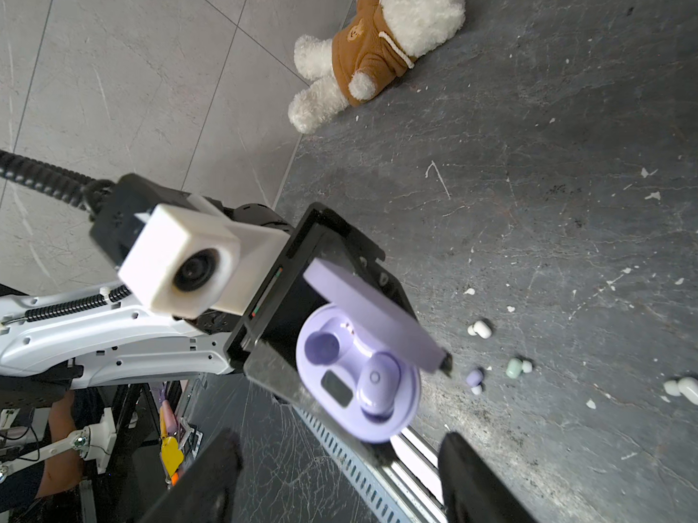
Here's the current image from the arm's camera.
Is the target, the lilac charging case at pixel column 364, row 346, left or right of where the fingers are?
Right
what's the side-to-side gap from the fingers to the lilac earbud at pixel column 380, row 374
1.6 cm to the right
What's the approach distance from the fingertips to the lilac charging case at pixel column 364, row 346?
4.3 cm
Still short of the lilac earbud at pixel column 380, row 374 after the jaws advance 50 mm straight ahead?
No
